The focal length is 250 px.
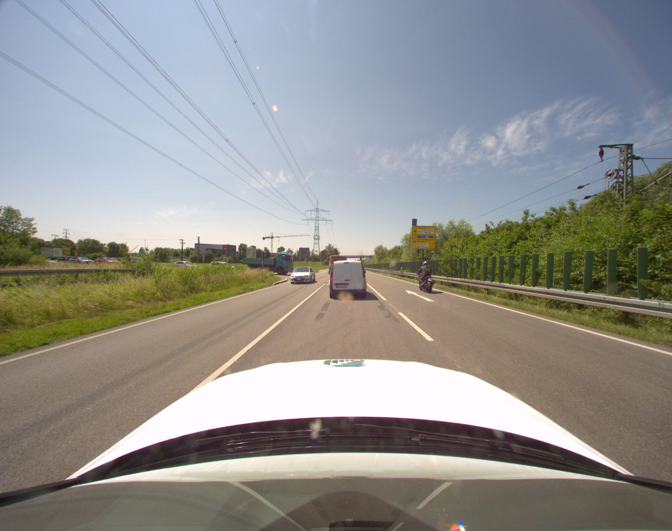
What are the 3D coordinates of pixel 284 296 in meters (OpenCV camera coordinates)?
(-2.86, 1.63, 12.69)

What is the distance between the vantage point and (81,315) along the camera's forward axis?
7720mm

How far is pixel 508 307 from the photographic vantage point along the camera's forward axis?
8.88m

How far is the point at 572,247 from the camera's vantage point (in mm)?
9355

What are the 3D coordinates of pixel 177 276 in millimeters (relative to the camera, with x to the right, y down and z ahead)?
(-9165, 685, 14129)

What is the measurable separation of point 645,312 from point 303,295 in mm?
11408

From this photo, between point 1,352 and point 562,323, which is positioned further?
point 562,323

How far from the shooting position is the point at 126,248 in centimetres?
2135

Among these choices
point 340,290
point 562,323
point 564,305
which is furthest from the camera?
point 340,290

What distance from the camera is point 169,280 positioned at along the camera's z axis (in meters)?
13.0

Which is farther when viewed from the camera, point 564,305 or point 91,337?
point 564,305

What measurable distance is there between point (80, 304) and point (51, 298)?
2.19 ft

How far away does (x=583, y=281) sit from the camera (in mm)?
8880

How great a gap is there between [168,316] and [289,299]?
491cm

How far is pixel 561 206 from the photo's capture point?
11866 millimetres

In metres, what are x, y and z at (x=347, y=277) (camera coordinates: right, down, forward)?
(0.32, 0.62, 11.47)

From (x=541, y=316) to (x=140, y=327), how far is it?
10.9 metres

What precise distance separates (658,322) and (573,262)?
3910 mm

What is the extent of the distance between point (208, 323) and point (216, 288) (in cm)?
1018

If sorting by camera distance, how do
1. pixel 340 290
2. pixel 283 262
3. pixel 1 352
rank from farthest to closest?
pixel 283 262 > pixel 340 290 > pixel 1 352

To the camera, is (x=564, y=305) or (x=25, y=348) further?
(x=564, y=305)

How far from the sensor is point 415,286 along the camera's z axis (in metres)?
17.6

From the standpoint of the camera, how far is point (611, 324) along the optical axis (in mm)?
5912
